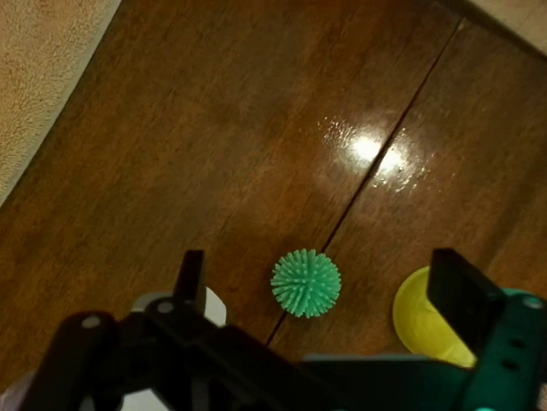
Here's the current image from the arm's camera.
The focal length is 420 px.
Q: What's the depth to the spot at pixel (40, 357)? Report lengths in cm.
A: About 24.8 cm from the camera.
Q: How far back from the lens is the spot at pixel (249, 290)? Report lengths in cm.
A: Close to 25.6 cm.
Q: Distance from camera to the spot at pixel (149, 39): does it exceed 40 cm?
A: No
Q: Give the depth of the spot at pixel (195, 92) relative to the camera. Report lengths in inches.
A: I'd say 10.5 in.
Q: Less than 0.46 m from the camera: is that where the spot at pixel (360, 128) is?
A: Yes
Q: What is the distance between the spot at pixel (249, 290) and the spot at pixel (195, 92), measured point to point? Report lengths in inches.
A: Looks like 5.1 in.
